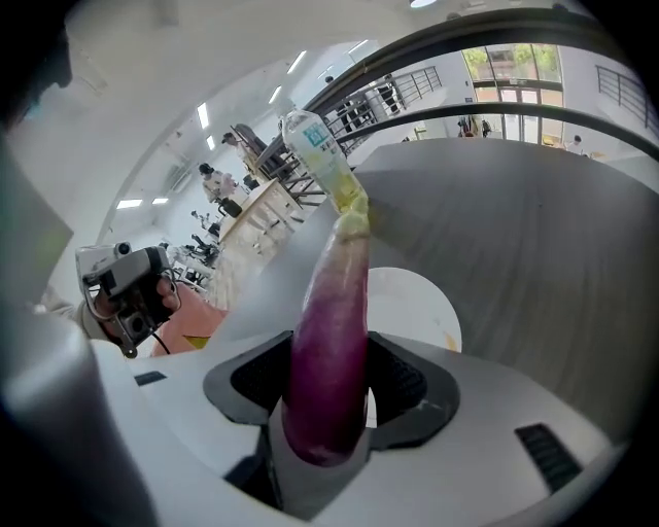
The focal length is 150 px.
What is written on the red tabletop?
The tabletop is grey rather than red, and no writing is visible on it.
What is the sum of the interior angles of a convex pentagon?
The interior angles of a convex pentagon sum to 540 degrees.
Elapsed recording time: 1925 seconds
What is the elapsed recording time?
1925 seconds
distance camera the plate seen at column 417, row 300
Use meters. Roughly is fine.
0.14
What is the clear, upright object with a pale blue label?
A plastic bottle
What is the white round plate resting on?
The white round plate is resting on the grey table.
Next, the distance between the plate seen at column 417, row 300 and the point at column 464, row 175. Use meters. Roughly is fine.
0.23
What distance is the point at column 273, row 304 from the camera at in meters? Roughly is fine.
0.28
